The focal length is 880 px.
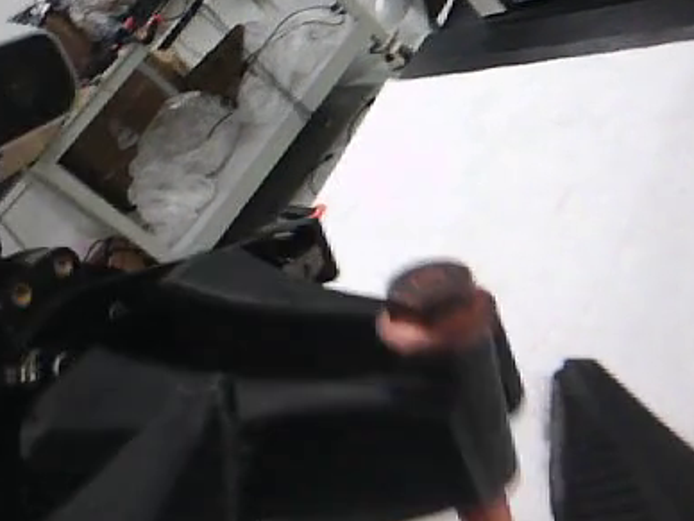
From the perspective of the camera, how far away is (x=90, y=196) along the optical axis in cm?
247.1

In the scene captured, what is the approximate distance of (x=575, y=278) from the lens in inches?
21.01

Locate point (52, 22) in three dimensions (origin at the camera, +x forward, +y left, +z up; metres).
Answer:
(2.299, 0.772, 0.625)

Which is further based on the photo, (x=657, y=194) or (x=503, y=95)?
(x=503, y=95)

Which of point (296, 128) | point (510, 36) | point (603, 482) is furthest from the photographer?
point (296, 128)

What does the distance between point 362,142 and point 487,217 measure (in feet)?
0.824

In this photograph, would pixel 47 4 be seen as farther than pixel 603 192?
Yes

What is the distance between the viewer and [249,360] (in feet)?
0.649

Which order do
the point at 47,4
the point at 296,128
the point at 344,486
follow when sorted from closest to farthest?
1. the point at 344,486
2. the point at 47,4
3. the point at 296,128

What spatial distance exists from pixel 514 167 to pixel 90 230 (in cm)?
235.9

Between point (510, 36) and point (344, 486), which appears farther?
point (510, 36)

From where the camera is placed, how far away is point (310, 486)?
0.157m

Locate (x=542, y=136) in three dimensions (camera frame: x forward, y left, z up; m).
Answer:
(0.644, -0.146, 0.092)

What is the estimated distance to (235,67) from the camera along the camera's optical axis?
2918 mm

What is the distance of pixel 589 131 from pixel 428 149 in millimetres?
175

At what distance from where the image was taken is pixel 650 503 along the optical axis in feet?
0.278

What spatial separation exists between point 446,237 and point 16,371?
1.506 feet

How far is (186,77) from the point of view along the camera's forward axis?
2.905 metres

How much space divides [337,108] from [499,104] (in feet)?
7.364

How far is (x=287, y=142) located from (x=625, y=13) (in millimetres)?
2156

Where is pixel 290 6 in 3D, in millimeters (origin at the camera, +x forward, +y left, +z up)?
(3185, 210, 937)

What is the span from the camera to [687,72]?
0.573m

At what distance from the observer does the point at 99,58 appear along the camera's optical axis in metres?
2.336
